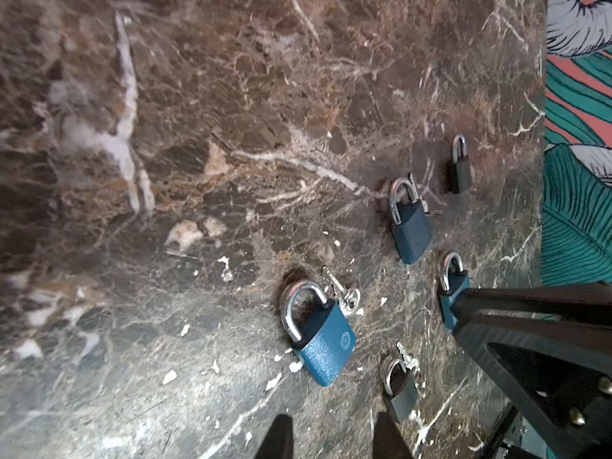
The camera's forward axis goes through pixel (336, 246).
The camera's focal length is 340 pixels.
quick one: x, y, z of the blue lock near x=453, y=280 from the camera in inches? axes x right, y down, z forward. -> (4.9, 1.5, 13.1)
